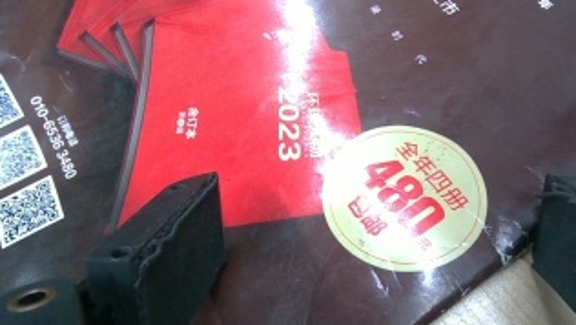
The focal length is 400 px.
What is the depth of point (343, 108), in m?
0.121
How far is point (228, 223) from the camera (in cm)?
9.2
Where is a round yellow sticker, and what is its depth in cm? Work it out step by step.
Position in the image: (403, 187)
Edges: (323, 199), (485, 199)
Span in the image = 485 - 323 = 162 px
Actual span ≈ 4.3 cm
Depth = focal length * actual span / span in the image = 400 * 4.3 / 162 = 10.6 cm
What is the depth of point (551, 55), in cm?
12.6
